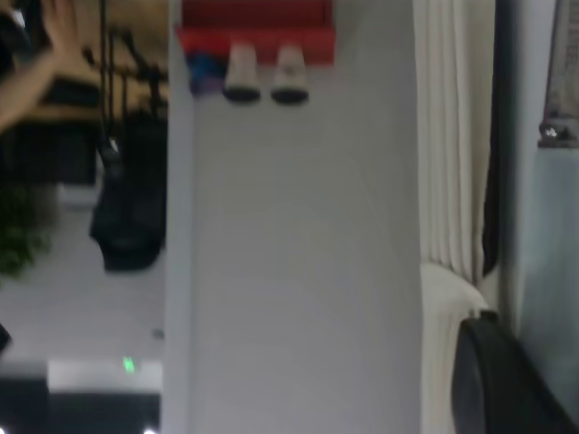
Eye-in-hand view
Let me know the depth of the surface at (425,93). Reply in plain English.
In camera coordinates, the surface at (425,93) has a depth of 1.16 m.
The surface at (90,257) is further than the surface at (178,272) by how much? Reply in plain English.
From the camera, the surface at (90,257) is more distant than the surface at (178,272) by 2.92 m.
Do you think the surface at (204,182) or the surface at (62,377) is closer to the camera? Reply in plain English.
In the comparison between the surface at (204,182) and the surface at (62,377), the closer to the camera is the surface at (204,182).
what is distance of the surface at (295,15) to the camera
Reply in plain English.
The surface at (295,15) lies at roughly 1.36 m from the camera.
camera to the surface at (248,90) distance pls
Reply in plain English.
As far as I can tell, the surface at (248,90) is 1.33 m from the camera.
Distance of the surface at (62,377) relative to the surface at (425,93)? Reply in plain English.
Going straight from the surface at (425,93) to the surface at (62,377) covers 4.32 m.
